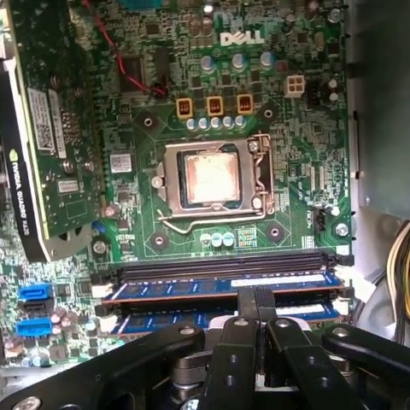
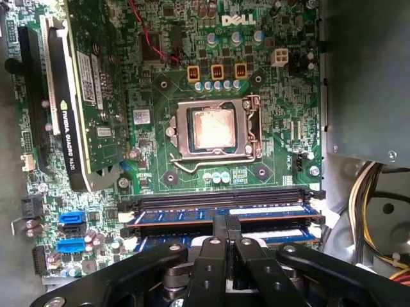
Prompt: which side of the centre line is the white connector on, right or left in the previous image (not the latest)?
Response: right

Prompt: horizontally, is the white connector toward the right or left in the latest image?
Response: right

